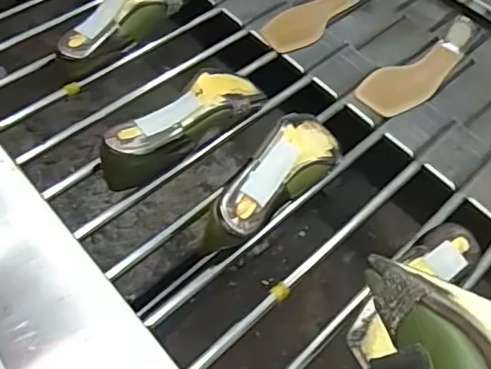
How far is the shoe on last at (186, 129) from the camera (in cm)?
67.6
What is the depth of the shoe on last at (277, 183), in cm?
63.0
